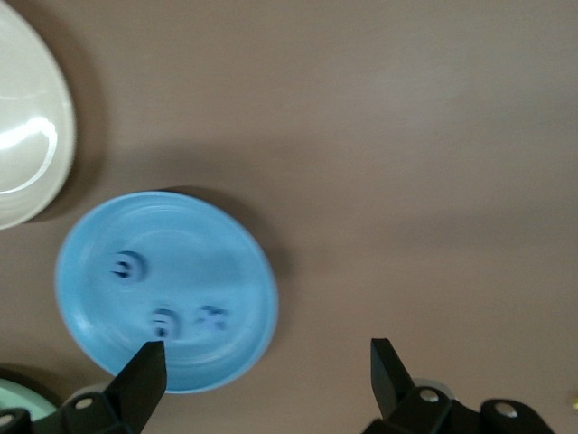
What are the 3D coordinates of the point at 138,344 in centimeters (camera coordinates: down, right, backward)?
(12.4, -14.9, -34.0)

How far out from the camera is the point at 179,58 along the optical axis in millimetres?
283

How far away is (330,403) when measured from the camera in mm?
364

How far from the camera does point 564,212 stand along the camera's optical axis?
0.304 metres

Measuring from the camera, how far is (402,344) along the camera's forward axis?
0.343 metres

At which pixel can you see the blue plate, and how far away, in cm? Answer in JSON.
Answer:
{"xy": [200, 262], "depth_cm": 32.2}

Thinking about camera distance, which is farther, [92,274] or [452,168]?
[92,274]

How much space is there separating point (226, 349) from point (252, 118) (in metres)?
0.216

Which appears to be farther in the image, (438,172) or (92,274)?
(92,274)

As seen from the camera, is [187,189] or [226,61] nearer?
[226,61]

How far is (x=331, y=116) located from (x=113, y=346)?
297 mm

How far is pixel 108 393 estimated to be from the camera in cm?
11.3

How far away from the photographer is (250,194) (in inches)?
12.19

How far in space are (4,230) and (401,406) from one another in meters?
0.382

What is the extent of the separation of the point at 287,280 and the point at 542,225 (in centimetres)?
23.3

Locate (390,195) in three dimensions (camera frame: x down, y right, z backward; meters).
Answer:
(-0.020, 0.087, -0.305)

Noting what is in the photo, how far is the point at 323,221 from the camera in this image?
0.314 metres

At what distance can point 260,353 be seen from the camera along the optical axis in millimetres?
318
